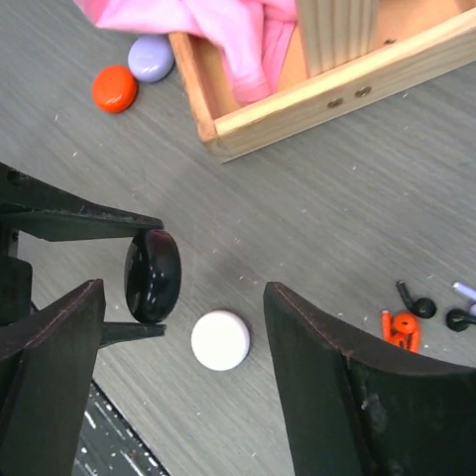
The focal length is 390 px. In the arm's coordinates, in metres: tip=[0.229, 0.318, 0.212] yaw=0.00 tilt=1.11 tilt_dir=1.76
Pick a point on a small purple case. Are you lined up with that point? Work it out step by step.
Small purple case: pixel (151, 59)
Where the gripper would land if lowered straight down: (269, 308)
Gap right in the image ≈ -0.100 m
Gap up in the image ≈ 0.243 m
Image right, in the arm's axes = (cos(yaw), sin(yaw)) = (cos(0.00), sin(0.00)) = (1.000, 0.000)
Image up, in the arm's axes = (-sin(yaw), cos(yaw)) = (0.000, 1.000)
Move = gap right × image right + gap up × image up = -0.100 × (1.000, 0.000) + 0.243 × (0.000, 1.000) = (-0.100, 0.243) m
New position = tip + move = (0.229, 0.318) + (-0.100, 0.243) = (0.129, 0.561) m
Length of the move = √((-0.100)² + 0.243²) = 0.263 m
Lined up (within 0.02 m)? 0.263 ≥ 0.02, so no
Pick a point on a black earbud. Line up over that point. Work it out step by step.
Black earbud: pixel (424, 307)
Where the gripper would land if lowered straight down: (269, 308)
Gap right in the image ≈ 0.114 m
Gap up in the image ≈ -0.002 m
Image right, in the arm's axes = (cos(yaw), sin(yaw)) = (cos(0.00), sin(0.00)) = (1.000, 0.000)
Image up, in the arm's axes = (-sin(yaw), cos(yaw)) = (0.000, 1.000)
Move = gap right × image right + gap up × image up = 0.114 × (1.000, 0.000) + (-0.002) × (0.000, 1.000) = (0.114, -0.002) m
New position = tip + move = (0.229, 0.318) + (0.114, -0.002) = (0.343, 0.316) m
Length of the move = √(0.114² + (-0.002)²) = 0.114 m
Already lined up (within 0.02 m)? 0.114 ≥ 0.02, so no
